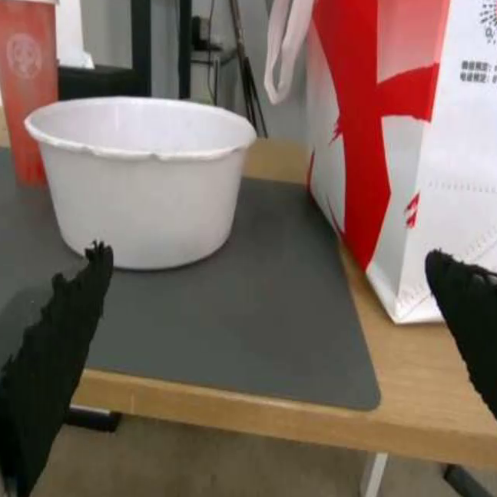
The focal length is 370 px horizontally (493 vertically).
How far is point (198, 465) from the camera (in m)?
1.132
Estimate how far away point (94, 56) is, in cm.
90.3
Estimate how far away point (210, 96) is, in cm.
191.0
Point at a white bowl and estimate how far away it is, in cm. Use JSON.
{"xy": [143, 170], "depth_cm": 31.0}
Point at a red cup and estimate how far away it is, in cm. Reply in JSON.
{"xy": [20, 24], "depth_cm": 44.0}
